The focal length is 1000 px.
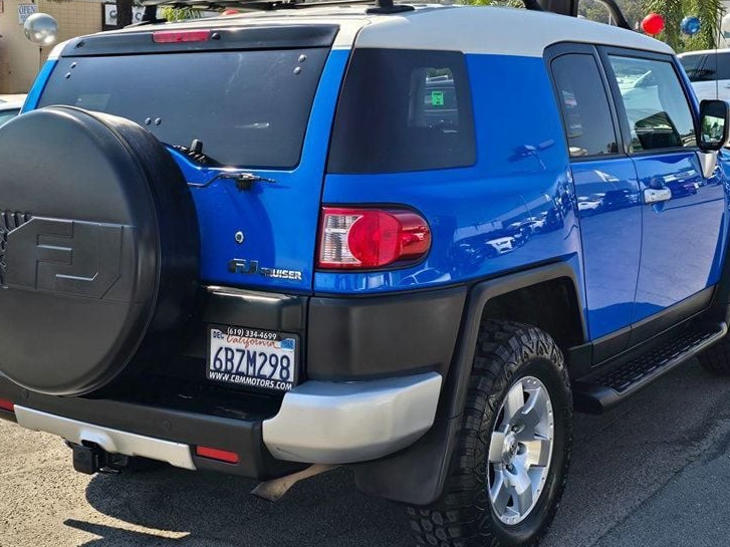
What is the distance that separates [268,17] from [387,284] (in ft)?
3.91

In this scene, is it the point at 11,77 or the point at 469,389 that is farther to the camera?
the point at 11,77

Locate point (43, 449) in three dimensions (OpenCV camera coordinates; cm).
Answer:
(-148, 81, 463)

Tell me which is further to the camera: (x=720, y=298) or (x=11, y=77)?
(x=11, y=77)

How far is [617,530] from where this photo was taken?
12.4ft

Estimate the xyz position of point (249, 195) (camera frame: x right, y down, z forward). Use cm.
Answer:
(-36, -25, 311)

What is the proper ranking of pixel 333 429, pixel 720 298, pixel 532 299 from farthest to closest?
pixel 720 298 > pixel 532 299 > pixel 333 429

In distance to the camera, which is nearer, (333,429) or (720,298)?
(333,429)

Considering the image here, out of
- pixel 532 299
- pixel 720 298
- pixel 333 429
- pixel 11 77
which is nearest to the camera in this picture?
pixel 333 429

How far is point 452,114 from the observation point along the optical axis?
3.30 m

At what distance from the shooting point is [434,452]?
3.14 metres

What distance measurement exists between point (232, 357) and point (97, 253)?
0.52m

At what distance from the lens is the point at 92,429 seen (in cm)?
325

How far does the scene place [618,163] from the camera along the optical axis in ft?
13.7

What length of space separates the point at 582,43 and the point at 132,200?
211 cm

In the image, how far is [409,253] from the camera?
9.93 feet

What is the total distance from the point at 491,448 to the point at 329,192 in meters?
1.06

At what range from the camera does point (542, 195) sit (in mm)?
3560

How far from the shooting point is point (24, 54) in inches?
1802

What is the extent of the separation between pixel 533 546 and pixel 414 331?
104cm

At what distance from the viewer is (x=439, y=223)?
3.08 metres

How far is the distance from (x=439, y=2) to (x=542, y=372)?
2.43m

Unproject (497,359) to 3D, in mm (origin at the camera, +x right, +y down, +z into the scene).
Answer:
(436, 284, 3293)
